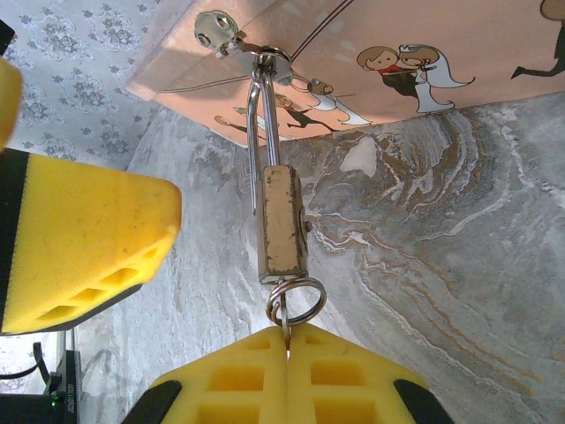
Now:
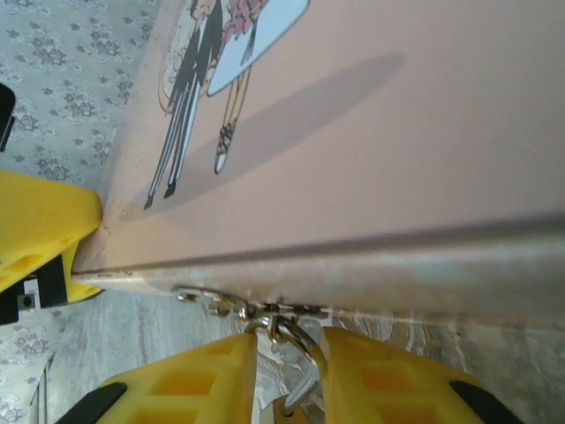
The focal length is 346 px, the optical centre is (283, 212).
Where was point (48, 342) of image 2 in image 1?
hidden
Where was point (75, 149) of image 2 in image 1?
[111, 76]
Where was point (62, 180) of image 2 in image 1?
[97, 107]
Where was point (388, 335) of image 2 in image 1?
[438, 160]
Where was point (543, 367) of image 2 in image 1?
out of view
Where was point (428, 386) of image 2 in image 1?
on the gripper
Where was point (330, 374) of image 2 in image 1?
on the gripper
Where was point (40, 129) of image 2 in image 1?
[78, 52]
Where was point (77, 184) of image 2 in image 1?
[110, 111]
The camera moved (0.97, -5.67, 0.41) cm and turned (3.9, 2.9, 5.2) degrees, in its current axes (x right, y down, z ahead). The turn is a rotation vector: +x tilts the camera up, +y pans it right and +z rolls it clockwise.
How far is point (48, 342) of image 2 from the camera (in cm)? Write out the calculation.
In image 1: hidden, so can't triangulate
Depth ≈ 58.8 cm
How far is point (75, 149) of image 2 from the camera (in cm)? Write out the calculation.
In image 1: (111, 76)
Lens distortion: small
Without the rotation = (111, 76) rotated by (-3.9, -2.9, -5.2) degrees = (82, 116)
Disparity in y = 116 - 149 = -33 px
Pixels from centre = 116 - 212 = -96 px
Depth = (focal length × move down - pixels from centre × move ahead) / disparity = (346 × (-5.67) - (-96) × 0.41) / (-33) = (-1961.82 - (-39.36)) / (-33) = -1922.46 / (-33) = 58.3 cm
